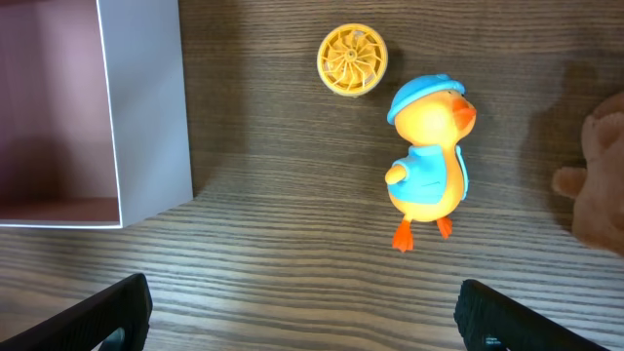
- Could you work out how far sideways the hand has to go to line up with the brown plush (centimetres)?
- 19.1 cm right
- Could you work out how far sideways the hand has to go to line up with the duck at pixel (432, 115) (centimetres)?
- 7.9 cm right
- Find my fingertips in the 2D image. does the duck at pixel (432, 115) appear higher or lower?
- higher
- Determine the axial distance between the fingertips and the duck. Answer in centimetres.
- 13.1 cm
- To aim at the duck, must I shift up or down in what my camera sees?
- up
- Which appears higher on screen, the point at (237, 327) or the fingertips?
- the fingertips
